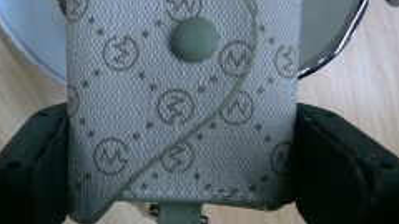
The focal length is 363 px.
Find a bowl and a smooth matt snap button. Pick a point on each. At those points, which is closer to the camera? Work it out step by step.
Bowl: pixel (348, 22), depth ≈ 13.5 cm
Smooth matt snap button: pixel (195, 39), depth ≈ 8.2 cm
Compare the depths: 8.2 < 13.5
Answer: smooth matt snap button
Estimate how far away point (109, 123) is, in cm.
8.4
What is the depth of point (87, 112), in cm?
8.4
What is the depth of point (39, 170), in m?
0.069
